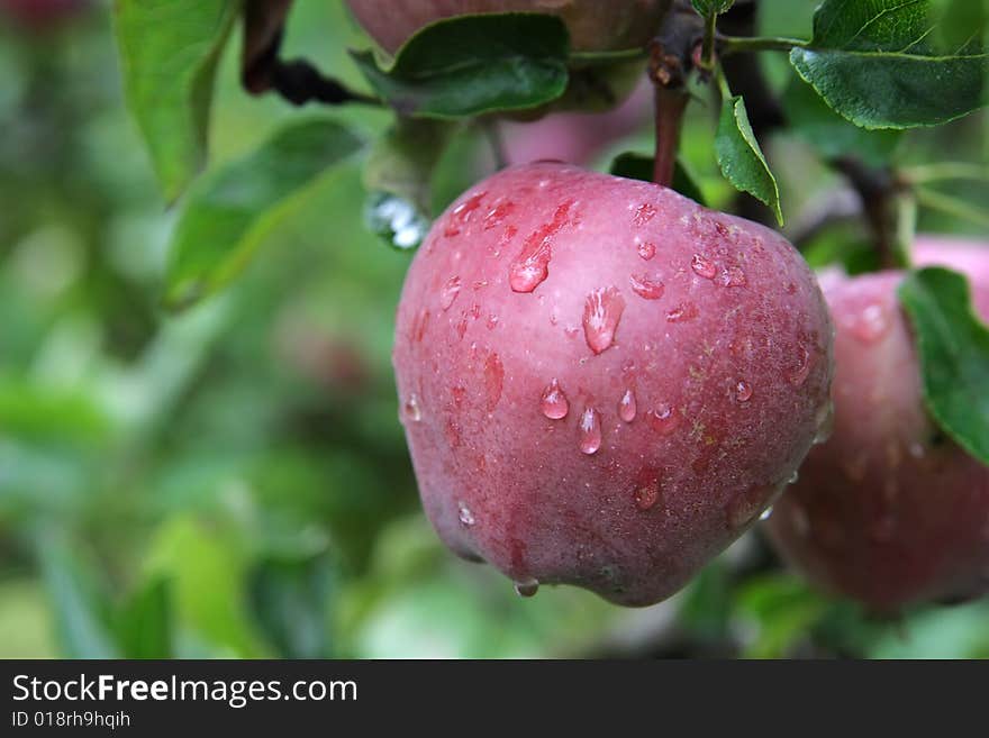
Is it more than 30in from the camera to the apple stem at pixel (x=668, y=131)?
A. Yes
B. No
B. No

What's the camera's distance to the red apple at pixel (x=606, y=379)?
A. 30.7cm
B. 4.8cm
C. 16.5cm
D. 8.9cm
A. 30.7cm

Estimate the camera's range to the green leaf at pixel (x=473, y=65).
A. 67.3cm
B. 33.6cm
B. 33.6cm

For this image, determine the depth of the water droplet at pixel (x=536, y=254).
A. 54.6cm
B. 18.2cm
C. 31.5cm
C. 31.5cm

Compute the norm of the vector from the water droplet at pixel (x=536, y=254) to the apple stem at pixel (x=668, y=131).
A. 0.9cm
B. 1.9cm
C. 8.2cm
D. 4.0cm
D. 4.0cm

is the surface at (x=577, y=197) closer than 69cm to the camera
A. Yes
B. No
A. Yes

